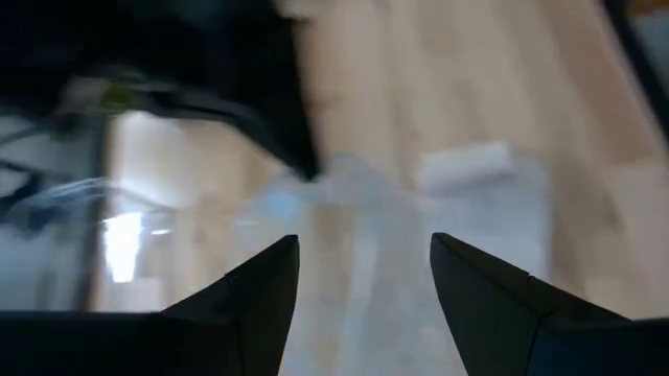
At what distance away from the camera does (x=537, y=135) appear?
1.139 ft

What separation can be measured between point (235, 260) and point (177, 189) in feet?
0.53

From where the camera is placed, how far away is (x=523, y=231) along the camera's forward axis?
0.33 m

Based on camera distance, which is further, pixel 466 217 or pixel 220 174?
pixel 220 174

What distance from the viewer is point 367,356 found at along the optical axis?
0.35m

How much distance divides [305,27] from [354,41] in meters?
0.09

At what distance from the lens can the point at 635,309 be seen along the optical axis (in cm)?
28.3

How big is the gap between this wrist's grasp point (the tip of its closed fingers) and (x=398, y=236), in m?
0.27

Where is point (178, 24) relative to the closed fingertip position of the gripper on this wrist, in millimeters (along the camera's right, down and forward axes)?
(-72, -84, 21)

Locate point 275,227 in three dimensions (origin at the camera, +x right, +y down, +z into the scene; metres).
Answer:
(-0.079, 0.046, 0.432)

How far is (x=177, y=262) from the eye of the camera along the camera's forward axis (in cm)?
47.5

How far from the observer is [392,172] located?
1.294 ft

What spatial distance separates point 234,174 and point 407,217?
252mm

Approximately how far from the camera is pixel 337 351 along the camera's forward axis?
0.36m

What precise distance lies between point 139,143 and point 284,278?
59.8 centimetres

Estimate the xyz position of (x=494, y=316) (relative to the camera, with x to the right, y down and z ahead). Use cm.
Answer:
(3.6, 2.8, 7.6)

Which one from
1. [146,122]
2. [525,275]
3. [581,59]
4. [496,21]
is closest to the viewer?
[525,275]

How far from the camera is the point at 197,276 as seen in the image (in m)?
0.46

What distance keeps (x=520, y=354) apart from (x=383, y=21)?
47.0 centimetres

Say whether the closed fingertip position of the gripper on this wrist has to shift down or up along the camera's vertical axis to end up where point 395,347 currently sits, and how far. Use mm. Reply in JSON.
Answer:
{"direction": "down", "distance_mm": 140}

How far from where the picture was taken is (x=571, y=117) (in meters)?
0.34

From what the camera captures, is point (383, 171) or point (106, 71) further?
point (383, 171)

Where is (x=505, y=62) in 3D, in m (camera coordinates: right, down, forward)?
(0.190, -0.146, 0.380)

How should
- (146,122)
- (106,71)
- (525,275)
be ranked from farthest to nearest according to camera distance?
(146,122), (106,71), (525,275)

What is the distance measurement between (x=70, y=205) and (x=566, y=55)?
0.74 metres

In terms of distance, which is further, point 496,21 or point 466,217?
point 496,21

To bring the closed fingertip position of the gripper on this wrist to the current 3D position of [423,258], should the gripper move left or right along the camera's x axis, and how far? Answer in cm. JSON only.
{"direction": "right", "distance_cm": 8.1}
